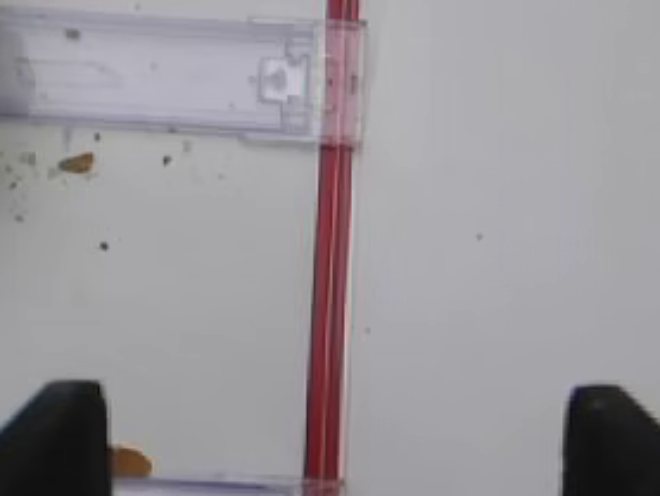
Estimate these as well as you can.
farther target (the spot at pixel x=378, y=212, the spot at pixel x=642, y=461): the spot at pixel x=378, y=212
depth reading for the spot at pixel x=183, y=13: 35.3 cm
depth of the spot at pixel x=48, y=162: 34.5 cm
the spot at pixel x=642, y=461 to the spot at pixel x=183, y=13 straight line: 27.9 cm
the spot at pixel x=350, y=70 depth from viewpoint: 35.1 cm
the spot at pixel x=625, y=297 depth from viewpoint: 35.1 cm
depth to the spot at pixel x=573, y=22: 35.9 cm
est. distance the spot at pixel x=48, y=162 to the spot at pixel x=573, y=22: 16.7 cm
